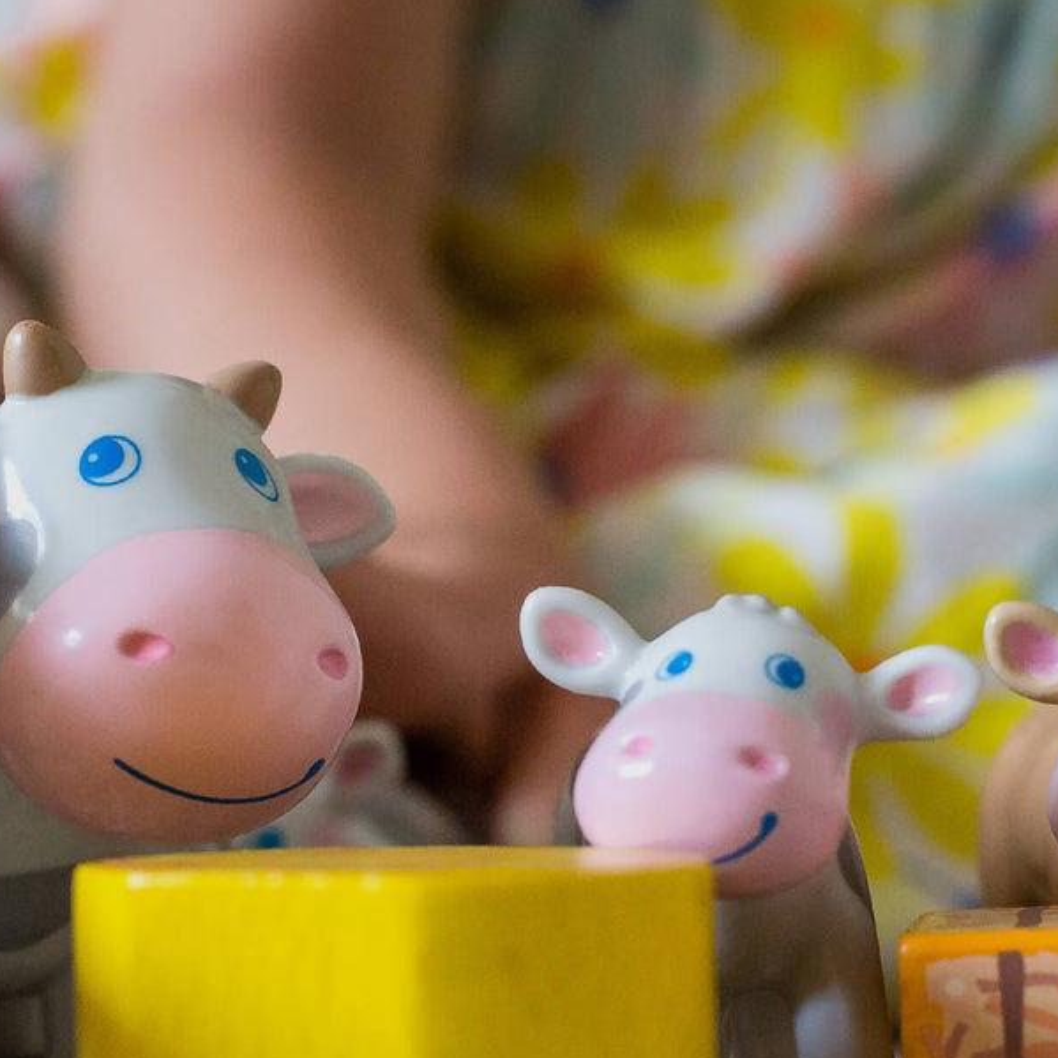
Question: Work out how far the yellow wooden block at (398, 1037) is from the camera's viewpoint. Give it in mm. A rough figure will do. Write numbers in words.
Answer: two hundred sixty-three millimetres

